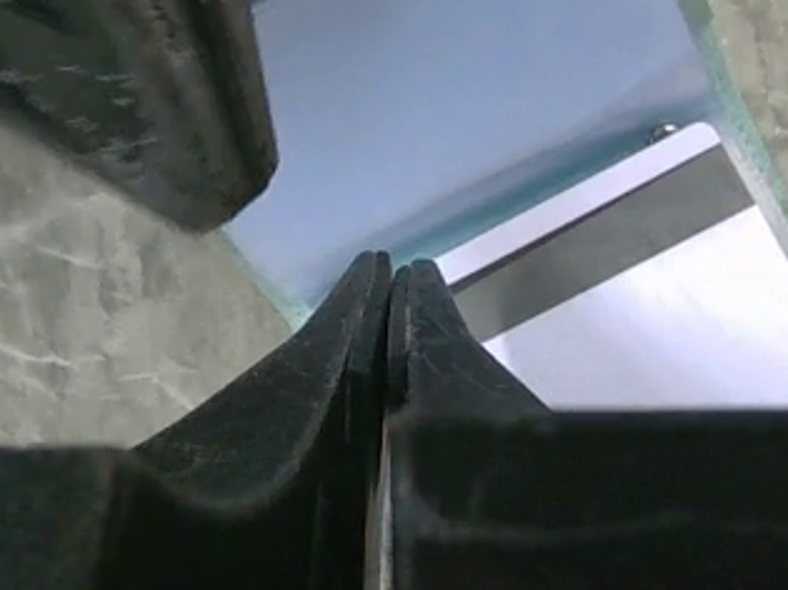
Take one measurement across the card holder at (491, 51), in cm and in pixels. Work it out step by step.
True size ≈ 10.1 cm
Edge pixels: (257, 274), (726, 78)
Apparent size = sqrt((726 - 257)^2 + (274 - 78)^2) = 508 px
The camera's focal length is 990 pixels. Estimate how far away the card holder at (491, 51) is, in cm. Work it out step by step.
Depth = focal length * true size / apparent size = 990 * 10.1 / 508 = 19.7 cm
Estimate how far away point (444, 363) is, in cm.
10.0
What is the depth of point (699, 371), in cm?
17.9
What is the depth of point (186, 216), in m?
0.124
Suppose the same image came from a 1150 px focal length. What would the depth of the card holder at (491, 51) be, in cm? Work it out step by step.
Depth = focal length * true size / apparent size = 1150 * 10.1 / 508 = 22.9 cm
